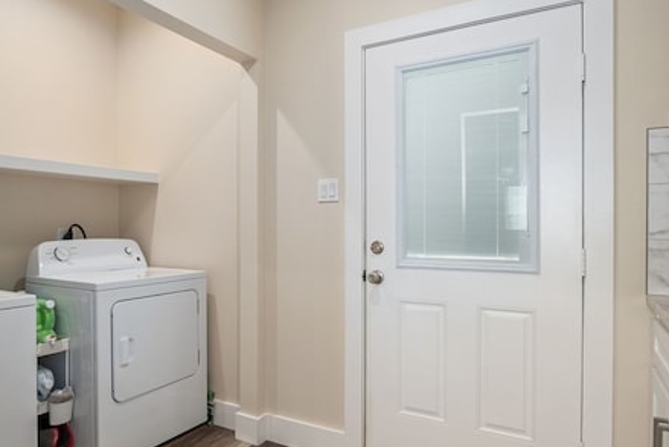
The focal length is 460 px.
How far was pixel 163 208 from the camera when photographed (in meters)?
2.73

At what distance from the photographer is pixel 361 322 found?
214 cm

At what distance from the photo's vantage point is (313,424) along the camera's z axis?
2.25m

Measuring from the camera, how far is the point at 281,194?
7.73 feet

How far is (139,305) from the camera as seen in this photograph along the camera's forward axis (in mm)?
2080

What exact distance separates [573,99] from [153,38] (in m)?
2.35

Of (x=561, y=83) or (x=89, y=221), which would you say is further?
(x=89, y=221)

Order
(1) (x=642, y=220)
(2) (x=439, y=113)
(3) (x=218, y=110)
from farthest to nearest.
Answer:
(3) (x=218, y=110)
(2) (x=439, y=113)
(1) (x=642, y=220)

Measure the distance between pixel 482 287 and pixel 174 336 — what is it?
150 cm

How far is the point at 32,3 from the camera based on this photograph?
2.42m

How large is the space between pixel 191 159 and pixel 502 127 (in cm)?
167

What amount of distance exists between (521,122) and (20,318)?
207 cm

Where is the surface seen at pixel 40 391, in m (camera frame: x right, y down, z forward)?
(-1.30, 0.74, 1.85)

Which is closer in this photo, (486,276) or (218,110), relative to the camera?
(486,276)

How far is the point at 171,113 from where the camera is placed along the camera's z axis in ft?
8.95

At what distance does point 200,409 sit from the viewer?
2424 millimetres

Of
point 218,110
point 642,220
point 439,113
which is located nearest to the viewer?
point 642,220

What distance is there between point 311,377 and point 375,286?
1.92ft

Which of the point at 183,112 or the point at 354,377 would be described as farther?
the point at 183,112

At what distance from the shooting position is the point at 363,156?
216 cm

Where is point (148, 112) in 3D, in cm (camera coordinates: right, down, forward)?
(-119, -71, 281)

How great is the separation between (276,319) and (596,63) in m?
1.74

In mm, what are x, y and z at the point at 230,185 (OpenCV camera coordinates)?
(-587, -212, 2508)
